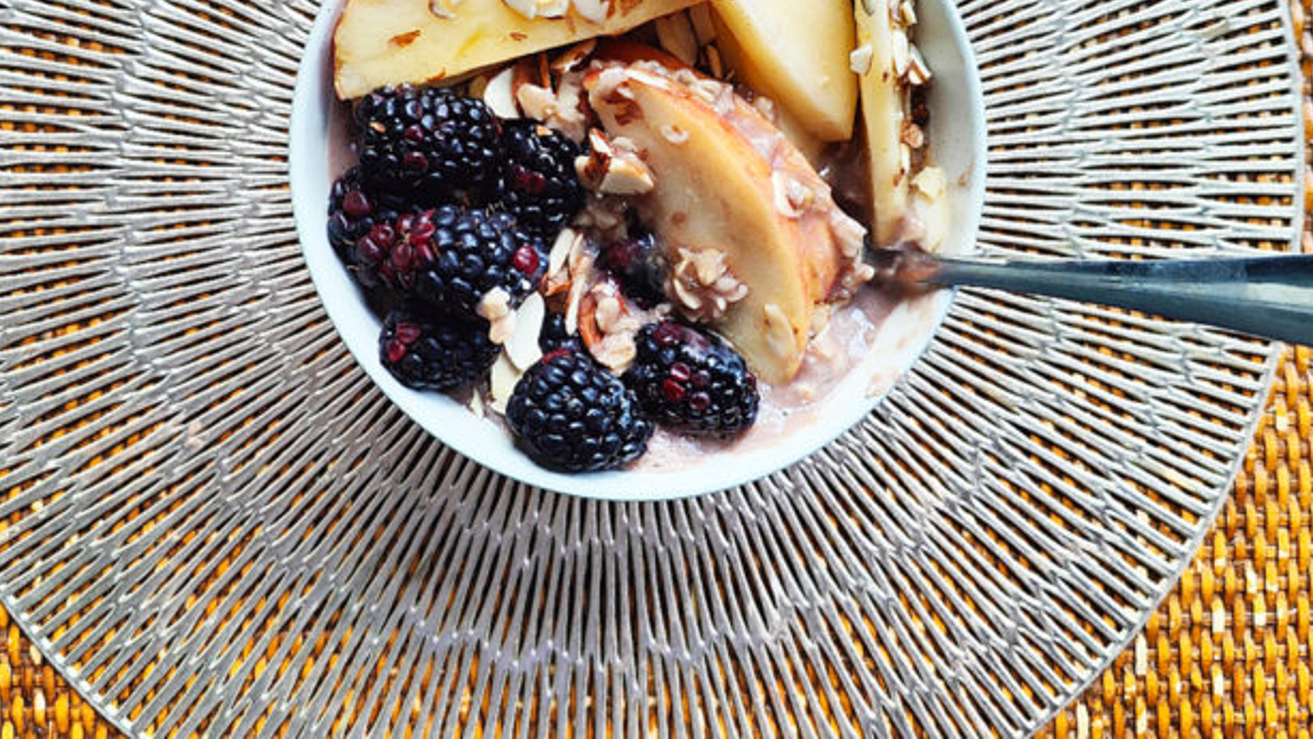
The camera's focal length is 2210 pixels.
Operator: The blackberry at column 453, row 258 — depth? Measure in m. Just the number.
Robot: 0.464
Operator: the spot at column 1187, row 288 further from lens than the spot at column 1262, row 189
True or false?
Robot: False
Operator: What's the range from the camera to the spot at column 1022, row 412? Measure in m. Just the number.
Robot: 0.552
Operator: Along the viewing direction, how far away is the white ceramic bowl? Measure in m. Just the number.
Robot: 0.498
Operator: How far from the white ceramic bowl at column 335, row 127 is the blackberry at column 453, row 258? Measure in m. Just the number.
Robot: 0.052
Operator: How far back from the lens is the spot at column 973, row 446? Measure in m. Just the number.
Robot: 0.551
